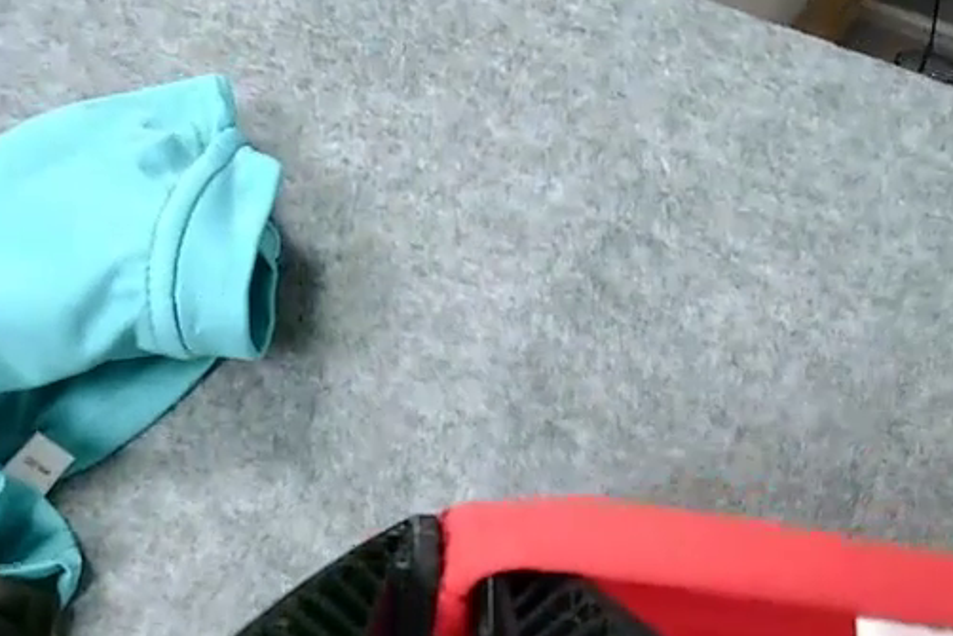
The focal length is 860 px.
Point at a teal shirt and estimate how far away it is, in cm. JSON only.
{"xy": [92, 257], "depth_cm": 22.7}
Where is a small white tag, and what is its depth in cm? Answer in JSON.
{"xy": [40, 462], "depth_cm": 25.6}
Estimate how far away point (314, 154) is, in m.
0.297
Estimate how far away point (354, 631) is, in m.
0.104
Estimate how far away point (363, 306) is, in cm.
28.3
